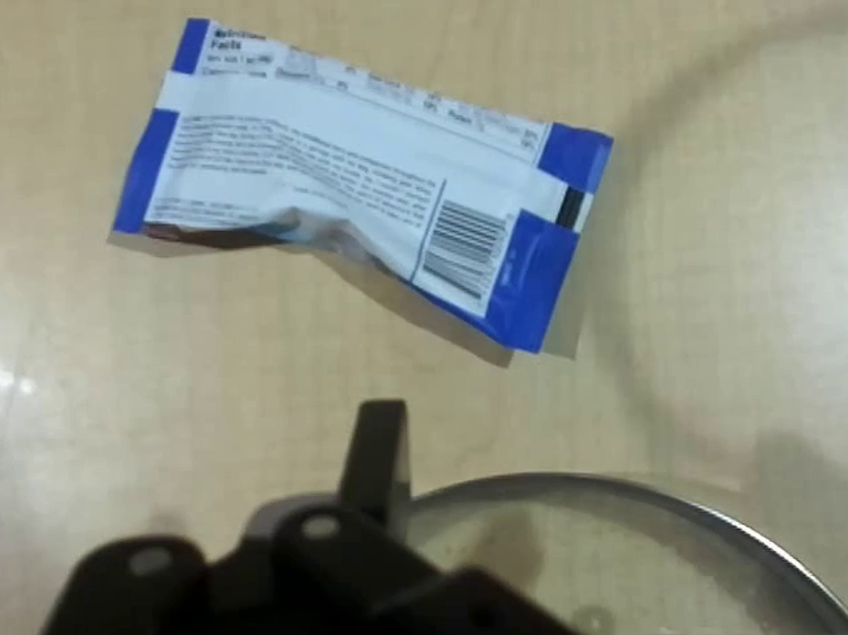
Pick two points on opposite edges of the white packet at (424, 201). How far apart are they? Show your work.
Real size ~ 13.8 cm
Opposite edges: (148, 120), (576, 247)
Apparent size = sqrt((576 - 148)**2 + (247 - 120)**2) = 446 px
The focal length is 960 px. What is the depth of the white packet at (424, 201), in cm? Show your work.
Distance from the camera = focal length * real size / apparent size = 960 * 13.8 / 446 = 29.7 cm
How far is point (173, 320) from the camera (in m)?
0.30
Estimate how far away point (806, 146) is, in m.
0.30
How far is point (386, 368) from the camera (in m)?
0.30
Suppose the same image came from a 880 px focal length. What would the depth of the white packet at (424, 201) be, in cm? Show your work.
Distance from the camera = focal length * real size / apparent size = 880 * 13.8 / 446 = 27.2 cm
